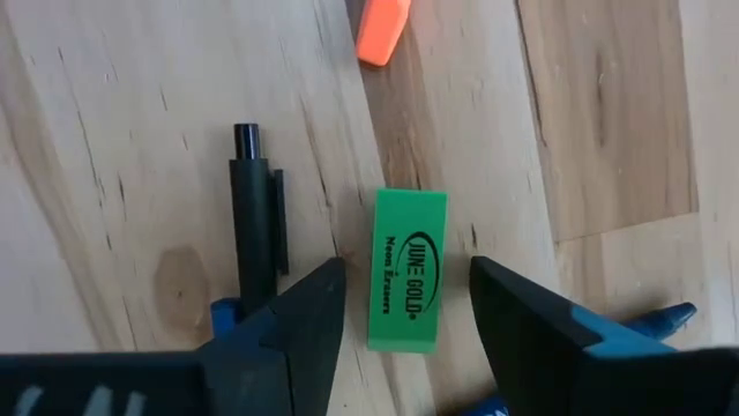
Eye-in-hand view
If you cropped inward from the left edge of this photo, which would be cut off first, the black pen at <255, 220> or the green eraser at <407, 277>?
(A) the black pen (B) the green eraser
(A)

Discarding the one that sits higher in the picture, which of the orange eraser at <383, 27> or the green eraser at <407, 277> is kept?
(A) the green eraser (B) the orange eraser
(A)

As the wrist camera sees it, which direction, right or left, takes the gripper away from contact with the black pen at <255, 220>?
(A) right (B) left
(A)

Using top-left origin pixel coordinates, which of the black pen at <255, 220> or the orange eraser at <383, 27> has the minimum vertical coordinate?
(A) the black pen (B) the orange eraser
(B)

